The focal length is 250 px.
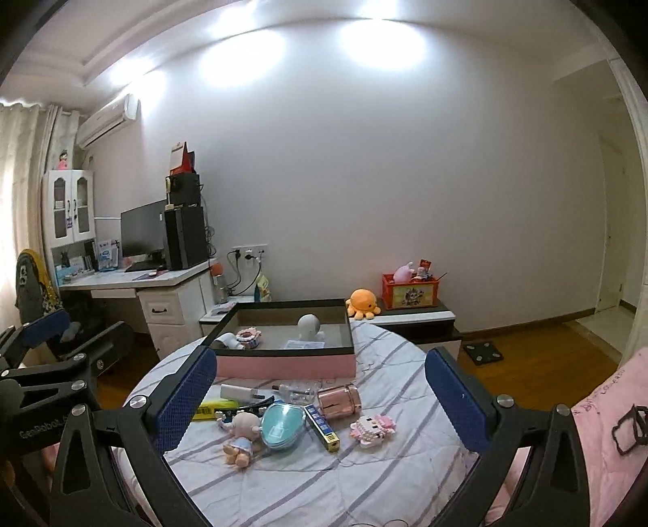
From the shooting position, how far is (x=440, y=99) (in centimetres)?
125.1

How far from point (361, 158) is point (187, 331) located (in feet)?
4.69

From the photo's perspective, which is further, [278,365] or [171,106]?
[171,106]

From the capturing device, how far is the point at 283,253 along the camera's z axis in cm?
158.6

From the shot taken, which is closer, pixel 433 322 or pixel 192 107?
pixel 433 322

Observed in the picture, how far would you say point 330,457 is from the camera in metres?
0.24

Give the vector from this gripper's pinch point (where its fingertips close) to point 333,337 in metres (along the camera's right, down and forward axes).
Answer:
(0.031, 0.093, 0.397)

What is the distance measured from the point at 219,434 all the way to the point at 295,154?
1518 mm

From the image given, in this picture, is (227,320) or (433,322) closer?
(227,320)

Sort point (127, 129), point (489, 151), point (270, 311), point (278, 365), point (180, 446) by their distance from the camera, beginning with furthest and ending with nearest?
1. point (127, 129)
2. point (489, 151)
3. point (270, 311)
4. point (278, 365)
5. point (180, 446)

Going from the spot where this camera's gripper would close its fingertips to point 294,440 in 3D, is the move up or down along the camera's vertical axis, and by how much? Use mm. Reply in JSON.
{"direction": "down", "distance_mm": 158}

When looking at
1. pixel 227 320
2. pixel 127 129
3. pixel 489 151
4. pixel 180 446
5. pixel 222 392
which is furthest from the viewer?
pixel 127 129

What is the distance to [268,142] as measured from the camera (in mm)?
1417

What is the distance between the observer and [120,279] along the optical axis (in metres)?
1.25

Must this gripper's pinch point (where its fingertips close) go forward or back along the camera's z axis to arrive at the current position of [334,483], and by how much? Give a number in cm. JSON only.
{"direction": "forward", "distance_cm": 7.0}

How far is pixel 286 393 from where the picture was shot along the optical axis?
347mm

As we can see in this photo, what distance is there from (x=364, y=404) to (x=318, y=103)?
165.2 centimetres

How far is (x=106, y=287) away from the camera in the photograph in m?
1.15

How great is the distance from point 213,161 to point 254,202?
1.439ft

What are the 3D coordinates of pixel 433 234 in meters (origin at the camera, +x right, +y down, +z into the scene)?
(0.746, -0.280, 1.492)

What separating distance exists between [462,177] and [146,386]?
186.4 centimetres

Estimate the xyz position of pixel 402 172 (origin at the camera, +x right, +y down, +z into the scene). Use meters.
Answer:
(0.524, -0.657, 1.413)

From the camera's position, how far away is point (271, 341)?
527mm

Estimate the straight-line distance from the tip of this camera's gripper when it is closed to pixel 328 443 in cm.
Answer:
19.5

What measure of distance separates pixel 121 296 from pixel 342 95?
73.62 inches

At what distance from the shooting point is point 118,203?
1.58 meters

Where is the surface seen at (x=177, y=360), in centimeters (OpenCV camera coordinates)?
(-29.3, 17.2, 43.8)
